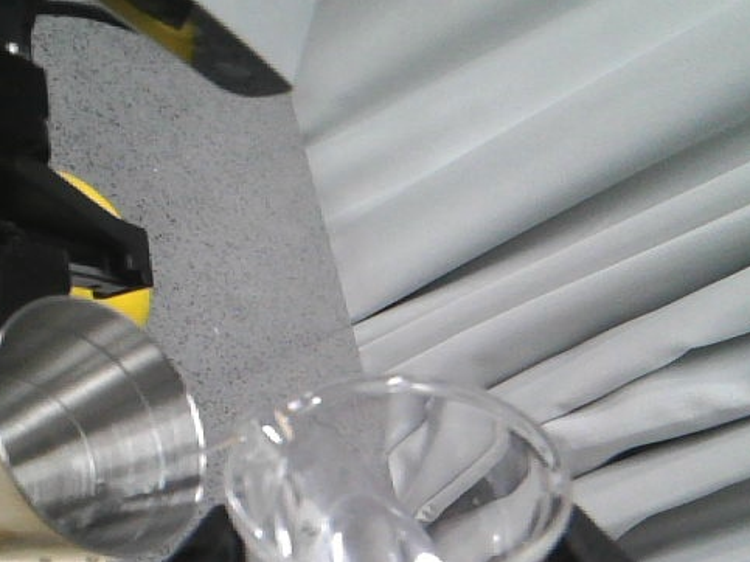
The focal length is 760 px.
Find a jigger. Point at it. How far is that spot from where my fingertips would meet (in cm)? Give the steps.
Where the fingertips would meet: pixel (407, 559), depth ≈ 11.7 cm
Jigger: pixel (64, 447), depth ≈ 14.2 cm
Forward = object depth - fingertip depth = 14.2 - 11.7 = 2.5 cm
Right of the fingertips ≈ -6.4 cm
Down from the fingertips ≈ -1.4 cm
Straight-line distance = √(forward² + right² + down²) = √(2.5² + (-6.4)² + (-1.4)²) = 7.0 cm
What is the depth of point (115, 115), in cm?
47.9
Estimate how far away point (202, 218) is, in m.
0.52
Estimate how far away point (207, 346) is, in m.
0.47
